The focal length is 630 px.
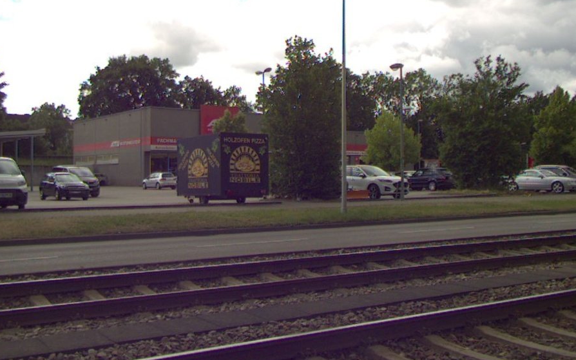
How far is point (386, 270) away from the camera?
28.2ft

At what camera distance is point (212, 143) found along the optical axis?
24.5m

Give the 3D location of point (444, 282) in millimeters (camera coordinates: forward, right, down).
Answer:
(7891, 1823, 1159)

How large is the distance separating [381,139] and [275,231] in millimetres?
38771

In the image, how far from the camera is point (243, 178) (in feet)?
81.3

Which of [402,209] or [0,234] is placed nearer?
[0,234]

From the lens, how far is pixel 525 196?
2954cm

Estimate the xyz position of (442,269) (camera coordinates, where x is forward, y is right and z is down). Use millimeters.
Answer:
(9134, 2078, 1172)

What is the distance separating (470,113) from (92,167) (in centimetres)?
5190

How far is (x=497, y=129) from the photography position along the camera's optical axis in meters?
36.8

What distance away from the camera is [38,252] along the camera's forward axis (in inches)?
452

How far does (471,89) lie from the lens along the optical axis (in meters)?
38.3

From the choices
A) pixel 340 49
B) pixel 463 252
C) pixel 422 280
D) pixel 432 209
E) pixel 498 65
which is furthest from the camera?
pixel 498 65

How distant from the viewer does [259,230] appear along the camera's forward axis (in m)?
16.4

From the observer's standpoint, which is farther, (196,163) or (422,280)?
(196,163)

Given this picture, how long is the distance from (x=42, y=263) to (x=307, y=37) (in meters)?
21.9

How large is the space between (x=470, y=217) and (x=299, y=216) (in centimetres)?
541

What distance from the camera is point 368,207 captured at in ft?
71.2

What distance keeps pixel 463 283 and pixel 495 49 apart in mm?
32704

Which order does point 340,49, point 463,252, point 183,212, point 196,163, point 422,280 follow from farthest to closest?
point 196,163, point 340,49, point 183,212, point 463,252, point 422,280

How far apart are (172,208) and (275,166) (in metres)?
11.9

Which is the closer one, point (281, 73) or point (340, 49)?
point (340, 49)

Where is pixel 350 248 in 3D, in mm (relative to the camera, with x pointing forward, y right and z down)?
(11164, 1028, 1121)
